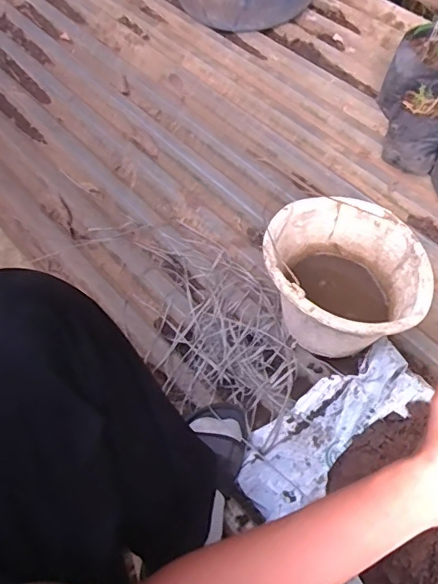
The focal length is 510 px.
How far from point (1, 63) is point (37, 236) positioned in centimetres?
56.7

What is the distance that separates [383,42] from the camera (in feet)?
4.145

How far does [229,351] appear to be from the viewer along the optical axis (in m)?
0.826

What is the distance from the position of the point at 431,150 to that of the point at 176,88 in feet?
1.957

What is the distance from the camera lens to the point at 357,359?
2.669 feet

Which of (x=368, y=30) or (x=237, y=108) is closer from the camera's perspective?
(x=237, y=108)

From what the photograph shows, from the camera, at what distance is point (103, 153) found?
1132mm

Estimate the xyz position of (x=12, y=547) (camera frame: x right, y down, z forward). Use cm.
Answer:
(-14.3, 17.7, 35.8)

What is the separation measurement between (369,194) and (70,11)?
96.0 cm

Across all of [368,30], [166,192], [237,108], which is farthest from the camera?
[368,30]

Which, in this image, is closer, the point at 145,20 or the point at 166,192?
the point at 166,192

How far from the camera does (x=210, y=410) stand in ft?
2.509

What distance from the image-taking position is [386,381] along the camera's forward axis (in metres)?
0.740

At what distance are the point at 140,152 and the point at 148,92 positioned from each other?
0.176m

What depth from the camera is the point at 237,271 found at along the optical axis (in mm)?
931

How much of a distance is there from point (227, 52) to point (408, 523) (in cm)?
118.3

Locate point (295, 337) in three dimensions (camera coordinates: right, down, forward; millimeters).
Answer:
(120, 73, 800)

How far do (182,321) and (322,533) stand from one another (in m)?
0.526

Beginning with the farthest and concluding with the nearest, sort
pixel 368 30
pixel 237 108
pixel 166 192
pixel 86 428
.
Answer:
pixel 368 30 → pixel 237 108 → pixel 166 192 → pixel 86 428

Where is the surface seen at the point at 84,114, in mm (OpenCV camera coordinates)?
(-304, -402, 1183)

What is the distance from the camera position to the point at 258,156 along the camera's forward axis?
3.579 ft

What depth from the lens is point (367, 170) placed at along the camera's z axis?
1052 millimetres
